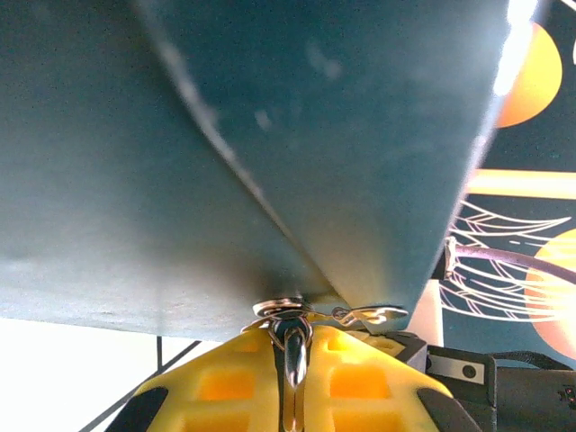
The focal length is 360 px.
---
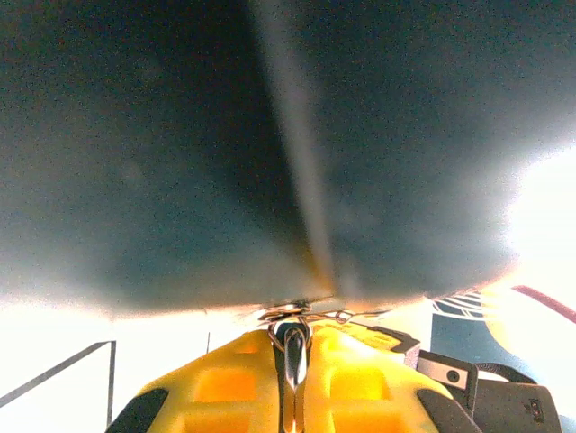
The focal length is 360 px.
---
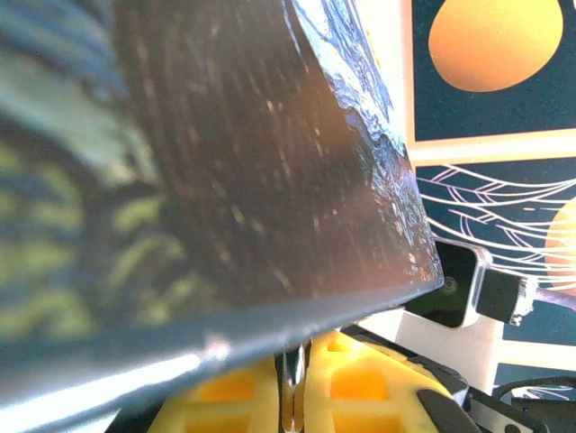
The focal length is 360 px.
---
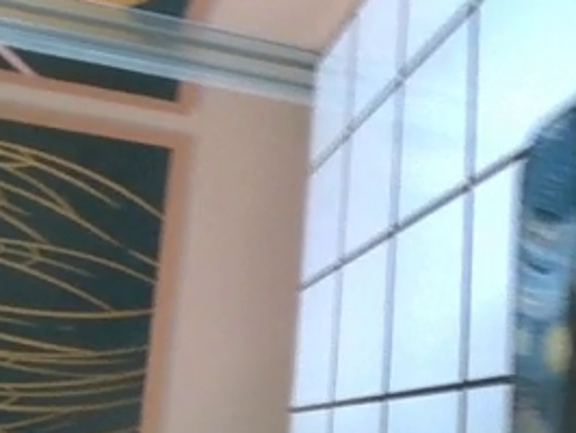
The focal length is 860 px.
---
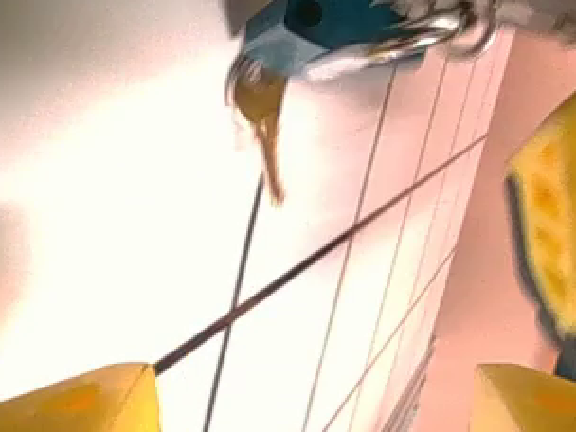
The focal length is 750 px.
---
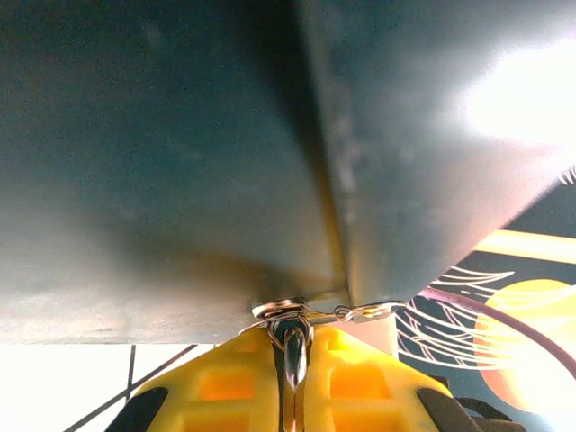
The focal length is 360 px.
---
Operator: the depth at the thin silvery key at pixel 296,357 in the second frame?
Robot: 77 mm
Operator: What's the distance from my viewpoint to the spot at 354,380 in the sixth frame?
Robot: 71 mm
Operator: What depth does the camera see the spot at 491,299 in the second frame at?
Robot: 626 mm
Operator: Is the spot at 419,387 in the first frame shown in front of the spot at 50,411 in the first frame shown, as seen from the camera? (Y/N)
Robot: Y
